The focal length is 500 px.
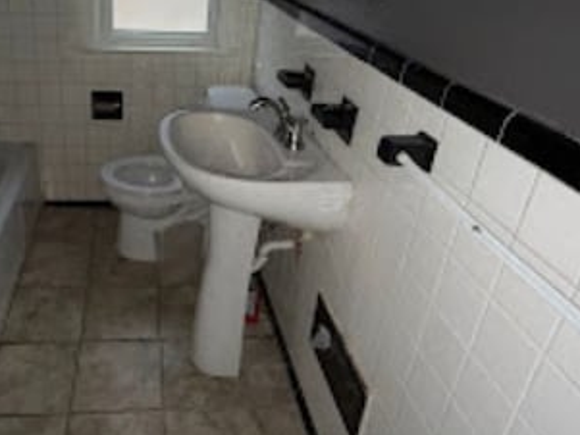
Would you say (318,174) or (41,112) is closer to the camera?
(318,174)

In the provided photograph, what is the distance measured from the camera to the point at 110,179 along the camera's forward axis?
2037mm

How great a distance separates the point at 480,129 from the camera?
895mm

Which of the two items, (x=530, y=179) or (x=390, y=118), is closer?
(x=530, y=179)

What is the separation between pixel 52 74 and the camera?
6.86 feet

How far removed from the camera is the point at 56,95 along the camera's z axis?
2.15 m

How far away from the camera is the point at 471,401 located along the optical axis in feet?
3.30

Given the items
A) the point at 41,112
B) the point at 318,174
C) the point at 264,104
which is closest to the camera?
the point at 318,174

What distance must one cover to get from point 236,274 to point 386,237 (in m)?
0.58

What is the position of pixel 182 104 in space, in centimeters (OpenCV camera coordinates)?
(-53, -55, 234)

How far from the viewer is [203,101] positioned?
219 centimetres

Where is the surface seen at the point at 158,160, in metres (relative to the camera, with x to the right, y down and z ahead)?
(-0.61, -0.27, 2.25)

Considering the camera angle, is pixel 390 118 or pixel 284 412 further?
pixel 284 412

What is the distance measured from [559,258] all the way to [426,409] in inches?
18.1

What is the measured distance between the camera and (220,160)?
5.60 ft

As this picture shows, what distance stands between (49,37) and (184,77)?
25.4 inches

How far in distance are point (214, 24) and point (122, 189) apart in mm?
886

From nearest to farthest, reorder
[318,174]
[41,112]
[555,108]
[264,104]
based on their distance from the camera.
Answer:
[555,108]
[318,174]
[264,104]
[41,112]

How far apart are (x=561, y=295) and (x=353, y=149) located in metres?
0.66

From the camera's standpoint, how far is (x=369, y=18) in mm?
1250

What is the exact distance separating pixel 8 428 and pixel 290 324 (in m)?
0.96

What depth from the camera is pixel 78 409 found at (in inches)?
63.2

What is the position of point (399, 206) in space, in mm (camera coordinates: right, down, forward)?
(219, -35, 1169)
